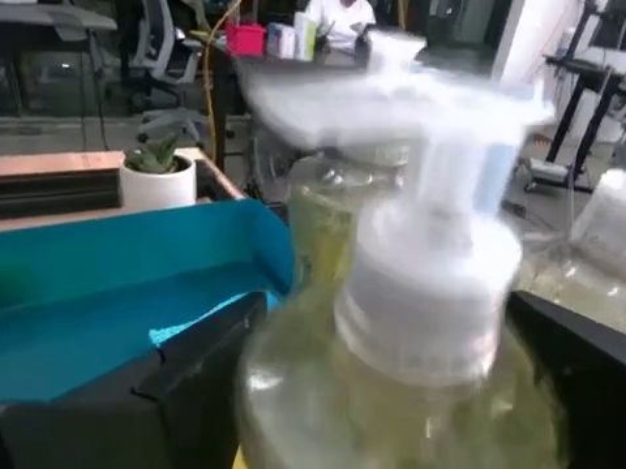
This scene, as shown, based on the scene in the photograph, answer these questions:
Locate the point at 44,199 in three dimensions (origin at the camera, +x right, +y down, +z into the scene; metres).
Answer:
(-0.289, -0.038, 0.484)

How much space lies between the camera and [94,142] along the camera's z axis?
2805 millimetres

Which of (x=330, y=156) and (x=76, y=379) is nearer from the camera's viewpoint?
(x=330, y=156)

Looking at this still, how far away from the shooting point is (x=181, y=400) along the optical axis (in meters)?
0.066

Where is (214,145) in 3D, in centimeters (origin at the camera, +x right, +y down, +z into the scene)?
(-54.9, -50.6, 245.0)

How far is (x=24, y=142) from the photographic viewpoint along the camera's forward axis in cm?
266.5

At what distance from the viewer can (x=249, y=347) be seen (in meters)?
0.086

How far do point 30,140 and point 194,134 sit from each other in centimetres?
95.7

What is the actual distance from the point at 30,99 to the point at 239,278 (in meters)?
3.296

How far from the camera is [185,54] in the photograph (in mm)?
2668

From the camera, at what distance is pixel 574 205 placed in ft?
9.528

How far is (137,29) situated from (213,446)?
338.6cm

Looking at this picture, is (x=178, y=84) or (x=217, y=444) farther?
(x=178, y=84)

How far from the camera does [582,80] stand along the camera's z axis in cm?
289.7

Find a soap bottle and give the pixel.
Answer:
[399,325]

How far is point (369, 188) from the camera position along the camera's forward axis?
148 millimetres

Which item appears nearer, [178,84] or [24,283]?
[24,283]
